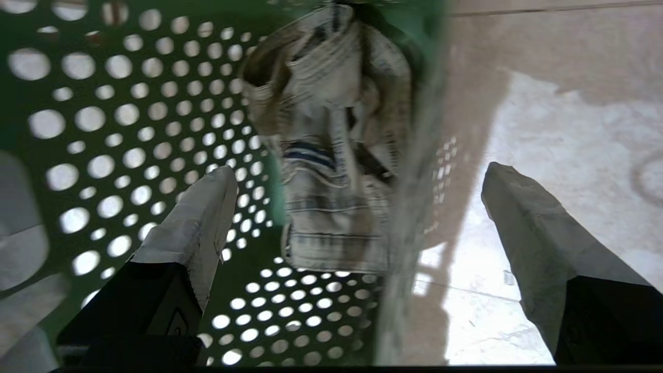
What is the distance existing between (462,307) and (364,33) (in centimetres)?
37.8

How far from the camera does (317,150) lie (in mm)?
372

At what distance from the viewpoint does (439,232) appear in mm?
435

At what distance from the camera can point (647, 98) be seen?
30.5cm

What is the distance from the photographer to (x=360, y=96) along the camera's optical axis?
1.119 ft

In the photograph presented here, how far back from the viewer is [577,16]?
12.03 inches

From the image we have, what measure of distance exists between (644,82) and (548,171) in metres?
0.112

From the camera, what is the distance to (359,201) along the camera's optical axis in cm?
36.3

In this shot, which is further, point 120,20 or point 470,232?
point 470,232

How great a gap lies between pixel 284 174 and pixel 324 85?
0.114 meters

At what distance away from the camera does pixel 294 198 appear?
390 millimetres

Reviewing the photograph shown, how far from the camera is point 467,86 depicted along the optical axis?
1.197 ft

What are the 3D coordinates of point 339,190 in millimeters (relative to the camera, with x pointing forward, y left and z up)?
(369, -11, -1)

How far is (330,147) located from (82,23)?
9.32 inches

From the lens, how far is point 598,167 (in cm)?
33.9

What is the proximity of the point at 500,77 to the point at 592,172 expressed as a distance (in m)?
0.140

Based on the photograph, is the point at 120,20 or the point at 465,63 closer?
the point at 120,20

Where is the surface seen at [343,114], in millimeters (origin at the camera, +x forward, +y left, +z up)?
(350, -14, 80)

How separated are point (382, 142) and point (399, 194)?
0.187 feet

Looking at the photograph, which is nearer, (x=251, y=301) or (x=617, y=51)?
(x=617, y=51)

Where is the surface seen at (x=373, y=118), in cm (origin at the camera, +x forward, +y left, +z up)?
(34.6, -4.6, 7.5)
